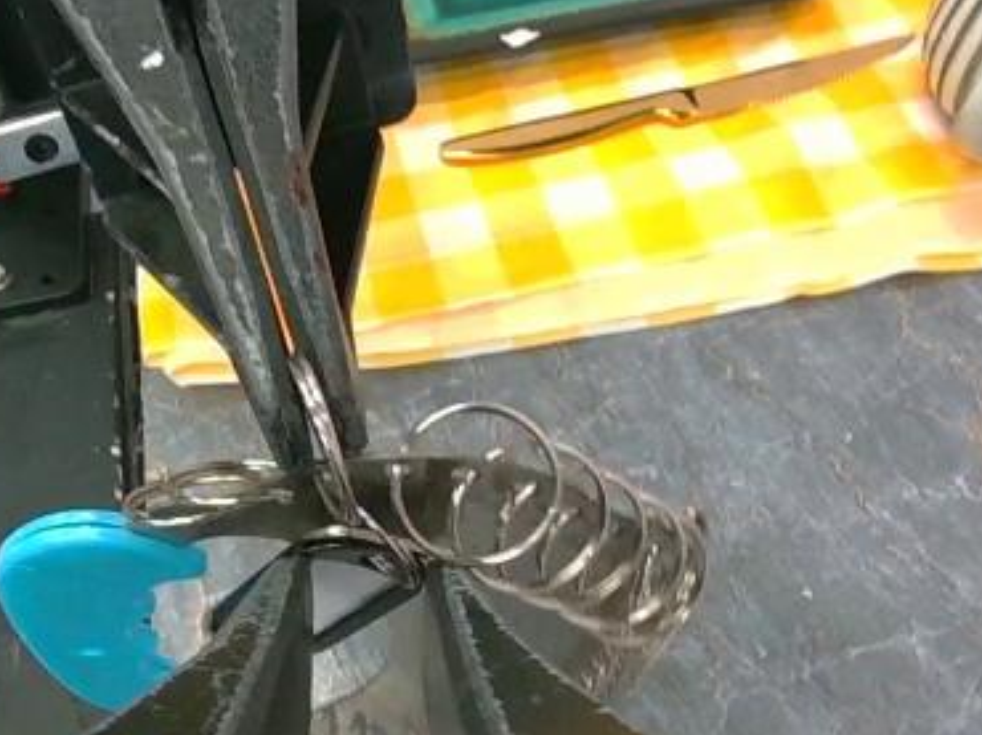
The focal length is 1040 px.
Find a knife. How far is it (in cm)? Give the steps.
Position in the image: (686, 104)
Opposite edges: (445, 159), (887, 57)
Size in the image = √((887 - 445)² + (159 - 57)²) = 454 px
Real size ≈ 19.9 cm
Distance = focal length × real size / size in the image = 1040 × 19.9 / 454 = 45.6 cm
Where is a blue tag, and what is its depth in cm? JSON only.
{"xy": [78, 574], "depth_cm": 16.9}
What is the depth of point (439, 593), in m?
0.138
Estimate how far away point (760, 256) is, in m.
0.402
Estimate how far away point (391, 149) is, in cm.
45.1
